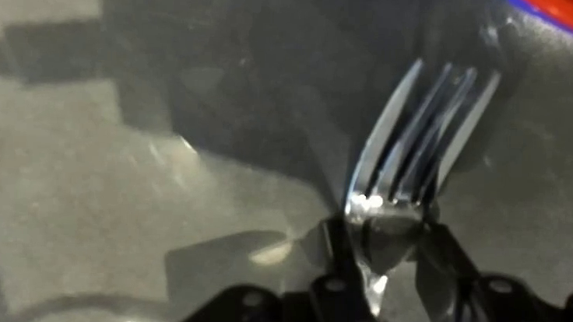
[request] Do you think pixel column 93, row 132 or pixel column 564, row 0 is closer to the camera?
[reply] Comparing pixel column 93, row 132 with pixel column 564, row 0, the nearer to the camera is pixel column 564, row 0.
[request] What's the as-the-crow-flies distance from pixel column 250, row 286 to pixel column 493, row 309?
[reply] In the real scene, pixel column 250, row 286 and pixel column 493, row 309 are separated by 0.051m, point to point.
[request] Compute the depth of pixel column 250, row 286 in camera coordinates.
[reply] The depth of pixel column 250, row 286 is 0.120m.
[request] What is the distance between pixel column 93, row 132 and pixel column 564, row 0, measured point to point?
[reply] The actual distance between pixel column 93, row 132 and pixel column 564, row 0 is close to 0.117m.
[request] What depth does the camera see pixel column 501, row 217 at?
[reply] Looking through the camera, pixel column 501, row 217 is about 0.175m away.
[request] Depth of pixel column 395, row 220 from the viewer?
[reply] The depth of pixel column 395, row 220 is 0.169m.
[request] What's the distance to pixel column 493, row 309 from the camera position?
[reply] The estimated depth of pixel column 493, row 309 from the camera is 0.116m.
